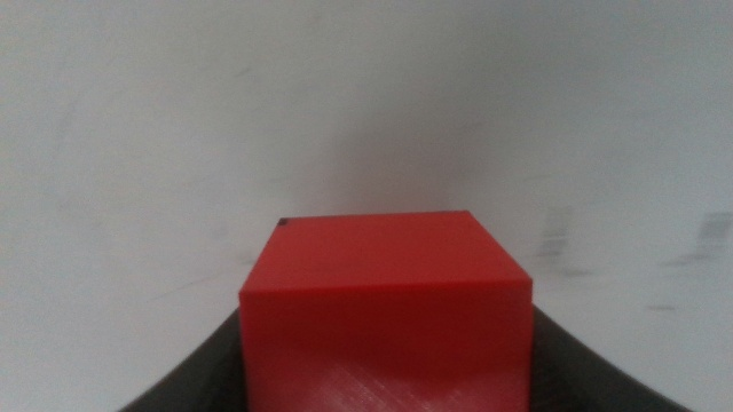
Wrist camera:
1. For this image, determine the depth of the red cube at pixel column 385, row 303. I need it in cm.
9.6 cm
2. Measure the straight-line distance from the red cube at pixel column 385, row 303 to the surface at column 85, row 88. I need it in cm.
11.2 cm
3. Give me the range from the camera to the surface at column 448, row 321. I need it in cm.
9.7 cm
